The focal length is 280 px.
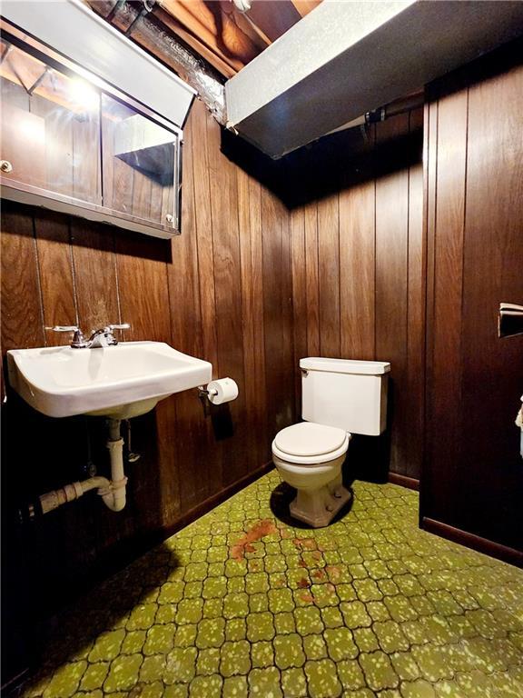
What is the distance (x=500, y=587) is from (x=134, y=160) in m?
2.15

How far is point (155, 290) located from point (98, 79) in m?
0.73

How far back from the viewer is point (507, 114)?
1035 millimetres

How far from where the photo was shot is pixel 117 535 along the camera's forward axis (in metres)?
1.18

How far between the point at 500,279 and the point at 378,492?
1.26 meters

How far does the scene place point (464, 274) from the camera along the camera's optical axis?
116 centimetres

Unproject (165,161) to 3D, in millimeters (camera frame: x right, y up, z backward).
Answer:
(-412, 806, -1224)

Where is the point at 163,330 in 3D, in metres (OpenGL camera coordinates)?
(-0.45, 0.09, -1.32)

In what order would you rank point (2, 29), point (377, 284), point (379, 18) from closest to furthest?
1. point (2, 29)
2. point (379, 18)
3. point (377, 284)

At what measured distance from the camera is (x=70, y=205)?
3.12ft

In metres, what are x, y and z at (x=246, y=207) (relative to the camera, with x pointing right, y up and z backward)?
(-0.09, 0.83, -1.68)

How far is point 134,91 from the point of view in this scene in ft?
3.51

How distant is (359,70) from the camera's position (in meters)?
1.13

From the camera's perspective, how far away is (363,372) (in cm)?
153

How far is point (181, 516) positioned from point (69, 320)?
3.44 ft

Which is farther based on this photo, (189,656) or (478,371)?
(478,371)

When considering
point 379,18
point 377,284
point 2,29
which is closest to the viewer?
point 2,29

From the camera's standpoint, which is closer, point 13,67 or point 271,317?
point 13,67

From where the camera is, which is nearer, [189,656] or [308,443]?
[189,656]

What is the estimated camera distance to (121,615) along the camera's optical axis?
3.29 feet

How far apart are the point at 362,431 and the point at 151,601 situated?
119 centimetres

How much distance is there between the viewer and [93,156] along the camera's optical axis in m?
1.02

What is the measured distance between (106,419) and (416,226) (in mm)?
1735
